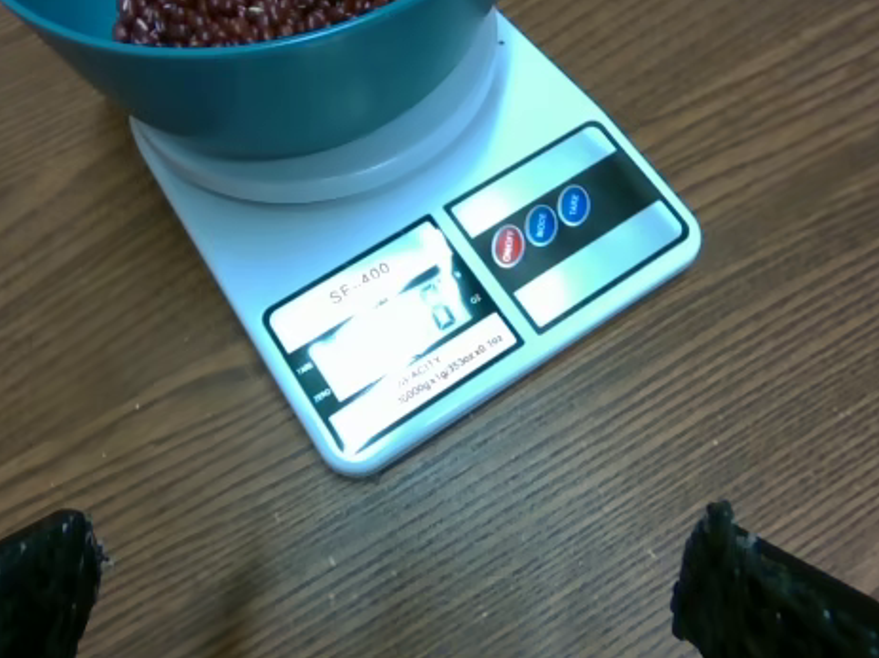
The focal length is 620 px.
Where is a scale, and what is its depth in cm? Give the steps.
Pixel: (424, 253)
Opposite edges: (234, 308), (585, 96)
Size in pixels = √((585 - 234)² + (308 - 96)²) = 410 px
True size ≈ 15.0 cm
Depth = focal length × true size / size in pixels = 620 × 15.0 / 410 = 22.7 cm
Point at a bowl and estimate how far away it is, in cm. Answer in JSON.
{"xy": [285, 97], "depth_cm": 15.9}
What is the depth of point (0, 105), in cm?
27.7
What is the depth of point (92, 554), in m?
0.10
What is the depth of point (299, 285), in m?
0.21
